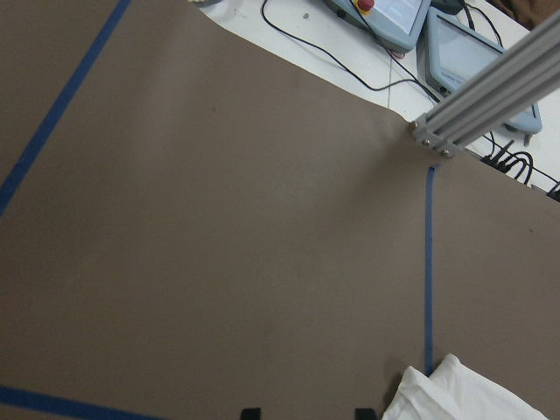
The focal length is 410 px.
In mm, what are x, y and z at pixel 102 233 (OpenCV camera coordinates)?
(-137, 16, 314)

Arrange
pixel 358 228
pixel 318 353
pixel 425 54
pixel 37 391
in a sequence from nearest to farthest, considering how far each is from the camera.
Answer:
pixel 37 391 → pixel 318 353 → pixel 358 228 → pixel 425 54

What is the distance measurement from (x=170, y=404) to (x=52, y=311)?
4.10 inches

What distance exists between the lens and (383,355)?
38.0 centimetres

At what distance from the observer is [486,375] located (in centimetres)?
42.4

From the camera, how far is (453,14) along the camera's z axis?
3.063 feet

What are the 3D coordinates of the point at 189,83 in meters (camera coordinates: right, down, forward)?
(-0.091, -0.129, 0.407)

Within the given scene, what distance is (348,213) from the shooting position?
43.0 cm

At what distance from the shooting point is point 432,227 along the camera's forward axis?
479mm

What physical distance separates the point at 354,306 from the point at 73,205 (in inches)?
10.24

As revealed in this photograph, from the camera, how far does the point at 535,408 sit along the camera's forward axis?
0.436m

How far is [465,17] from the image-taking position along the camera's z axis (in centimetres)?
95.8

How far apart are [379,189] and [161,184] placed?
243 mm

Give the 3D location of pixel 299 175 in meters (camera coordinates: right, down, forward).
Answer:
(0.020, -0.038, 0.422)

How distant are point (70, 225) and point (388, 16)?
0.693m

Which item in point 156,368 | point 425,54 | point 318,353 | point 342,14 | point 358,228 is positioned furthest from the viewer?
point 425,54

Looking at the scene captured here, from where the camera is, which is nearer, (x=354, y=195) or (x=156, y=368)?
(x=156, y=368)

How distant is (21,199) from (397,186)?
1.232 feet

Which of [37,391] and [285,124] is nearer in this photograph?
[37,391]

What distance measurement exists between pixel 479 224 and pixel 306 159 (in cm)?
25.0

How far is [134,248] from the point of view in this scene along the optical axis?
320mm

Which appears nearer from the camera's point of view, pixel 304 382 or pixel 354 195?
pixel 304 382

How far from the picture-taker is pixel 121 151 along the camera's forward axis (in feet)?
1.137
